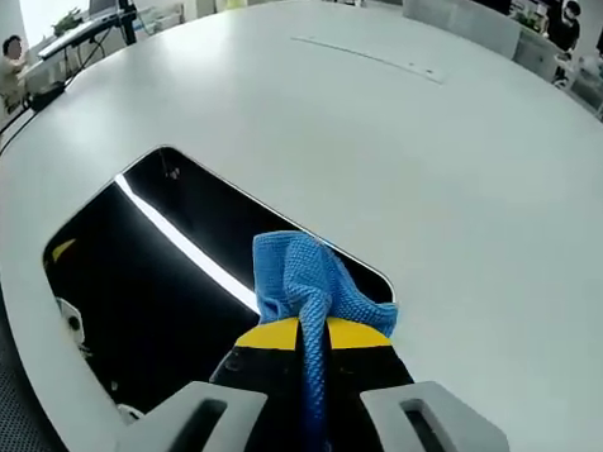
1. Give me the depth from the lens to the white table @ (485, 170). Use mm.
approx. 212 mm
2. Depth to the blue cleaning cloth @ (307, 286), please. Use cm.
approx. 11.4 cm
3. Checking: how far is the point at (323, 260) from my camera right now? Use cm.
approx. 12.8 cm
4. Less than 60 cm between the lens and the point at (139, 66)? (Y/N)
Y
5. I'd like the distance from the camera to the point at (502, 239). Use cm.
approx. 16.6 cm
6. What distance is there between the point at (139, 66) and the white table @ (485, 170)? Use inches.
approx. 22.4 in
